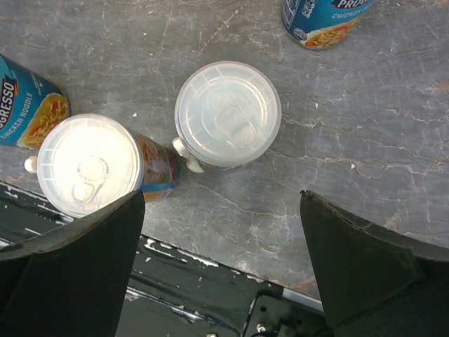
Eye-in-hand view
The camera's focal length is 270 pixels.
[request] To shift the view from the translucent-lidded can at (228,103) toward the tall can at (33,104), should the camera pan left or right?
[reply] left
[request] Making a collage where they overlap and the real depth order is kept, which of the tall can at (33,104) or the translucent-lidded can at (228,103) goes behind?
[reply] the tall can
[request] Looking from the camera, where would a wedge on the tall can at (33,104) stop it from drifting sideways into the translucent-lidded can at (228,103), right or left?
[reply] right
